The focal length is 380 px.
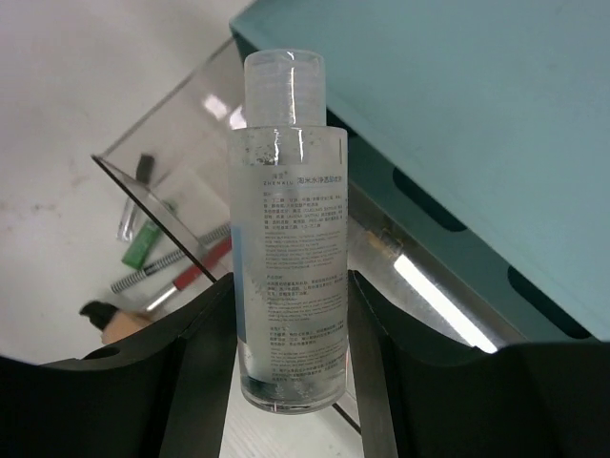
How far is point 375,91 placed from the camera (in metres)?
0.219

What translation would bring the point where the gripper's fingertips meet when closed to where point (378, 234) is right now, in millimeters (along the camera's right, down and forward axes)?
(72, -17, 201)

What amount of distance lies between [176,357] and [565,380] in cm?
6.6

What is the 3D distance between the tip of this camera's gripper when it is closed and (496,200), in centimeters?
12.4

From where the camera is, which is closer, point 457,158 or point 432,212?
point 457,158

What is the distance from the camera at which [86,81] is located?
415 millimetres

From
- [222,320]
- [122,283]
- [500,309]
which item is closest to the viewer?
[222,320]

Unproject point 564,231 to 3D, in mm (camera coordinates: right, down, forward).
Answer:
(136, 0, 196)

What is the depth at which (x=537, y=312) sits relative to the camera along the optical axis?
0.260 meters

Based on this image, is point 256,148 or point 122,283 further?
point 122,283

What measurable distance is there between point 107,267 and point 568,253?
0.374 meters

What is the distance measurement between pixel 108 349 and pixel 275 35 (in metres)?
0.211

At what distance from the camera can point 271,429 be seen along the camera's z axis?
0.327 meters

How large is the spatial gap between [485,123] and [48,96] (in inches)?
17.53

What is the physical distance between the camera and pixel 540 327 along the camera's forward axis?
258 millimetres

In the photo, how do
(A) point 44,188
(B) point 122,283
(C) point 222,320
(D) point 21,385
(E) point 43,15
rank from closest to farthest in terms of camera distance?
(D) point 21,385
(C) point 222,320
(B) point 122,283
(A) point 44,188
(E) point 43,15

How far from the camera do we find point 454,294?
1.115 ft

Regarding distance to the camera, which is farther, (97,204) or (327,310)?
(97,204)

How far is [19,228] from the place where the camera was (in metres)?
0.379

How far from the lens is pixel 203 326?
94mm

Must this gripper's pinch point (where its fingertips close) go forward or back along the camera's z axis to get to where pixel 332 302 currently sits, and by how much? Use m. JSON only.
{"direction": "back", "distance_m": 0.024}

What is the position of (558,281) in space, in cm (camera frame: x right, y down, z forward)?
(12.9, 2.6, 19.1)

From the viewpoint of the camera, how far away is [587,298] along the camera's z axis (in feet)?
0.620

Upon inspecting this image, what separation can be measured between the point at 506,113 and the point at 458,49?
4.8 centimetres

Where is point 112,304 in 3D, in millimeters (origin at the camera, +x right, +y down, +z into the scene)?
(-185, 70, 357)

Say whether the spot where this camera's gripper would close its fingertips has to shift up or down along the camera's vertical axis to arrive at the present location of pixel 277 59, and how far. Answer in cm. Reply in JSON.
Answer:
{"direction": "up", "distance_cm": 7.3}

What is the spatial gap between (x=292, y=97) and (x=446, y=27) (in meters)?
0.163
